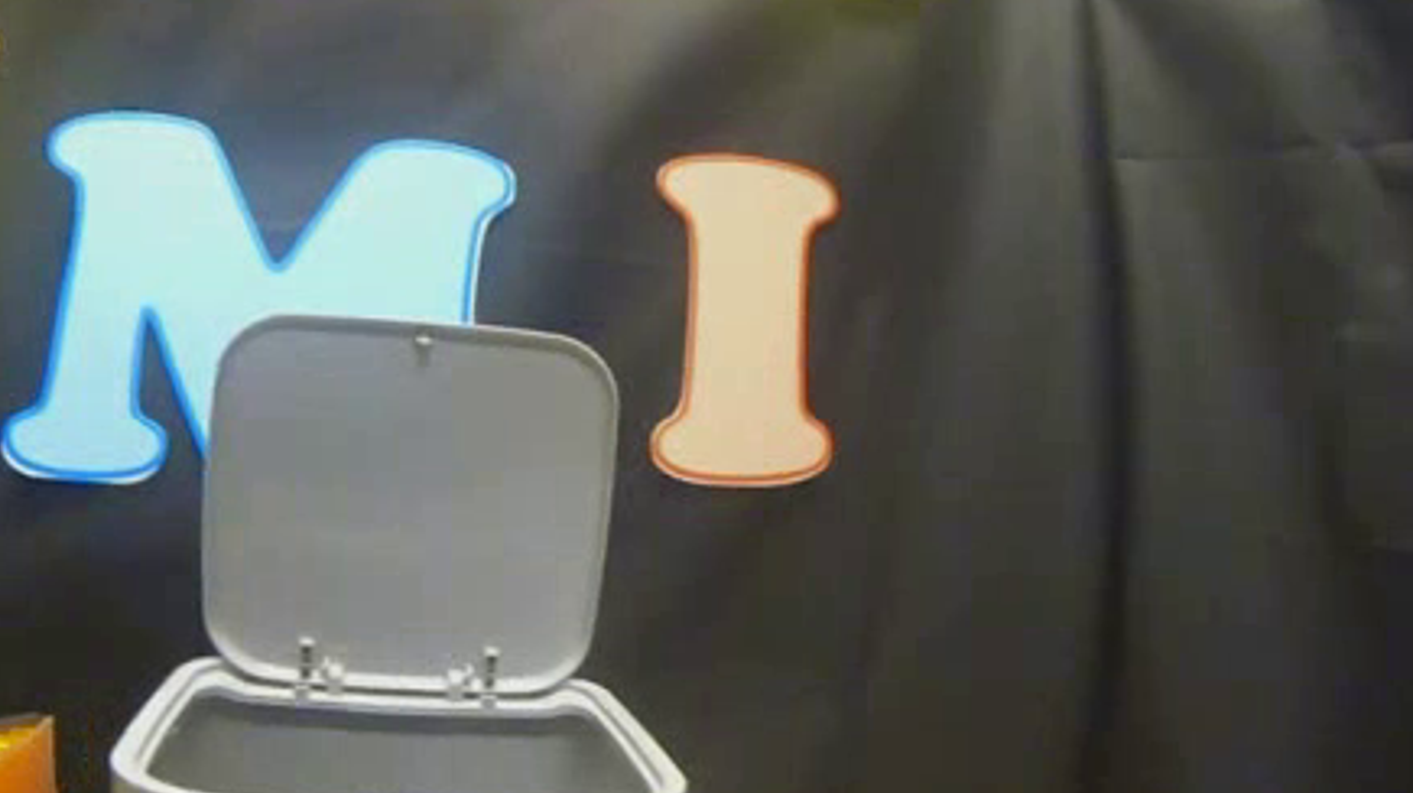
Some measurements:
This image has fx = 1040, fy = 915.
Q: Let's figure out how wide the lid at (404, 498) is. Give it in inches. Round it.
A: 8 inches
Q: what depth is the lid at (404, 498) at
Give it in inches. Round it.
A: 20 inches
